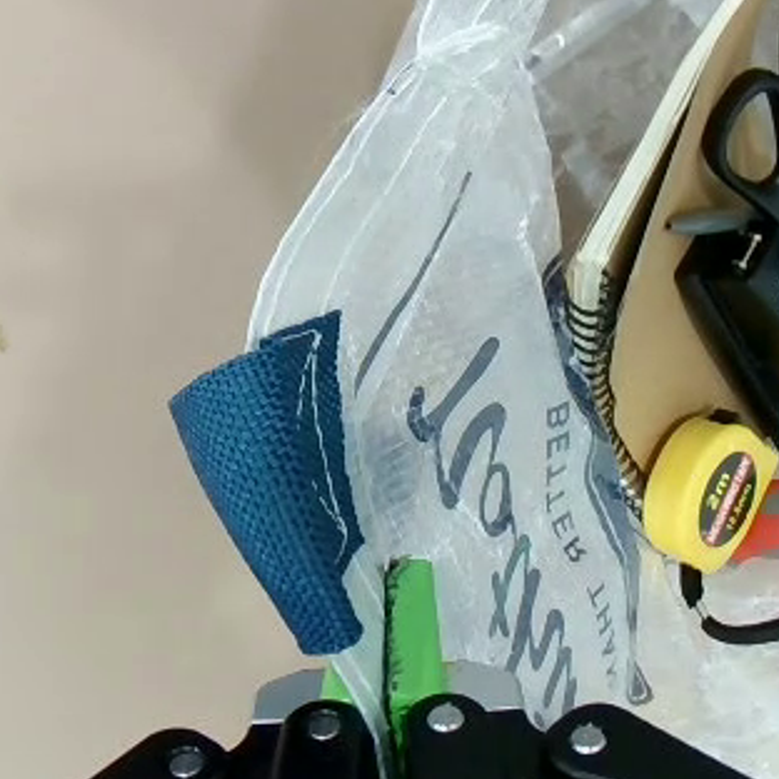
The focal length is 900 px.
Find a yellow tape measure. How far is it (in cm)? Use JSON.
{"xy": [715, 468], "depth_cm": 20.8}
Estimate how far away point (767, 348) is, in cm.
20.0
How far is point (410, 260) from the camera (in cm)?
13.1
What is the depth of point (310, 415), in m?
0.121
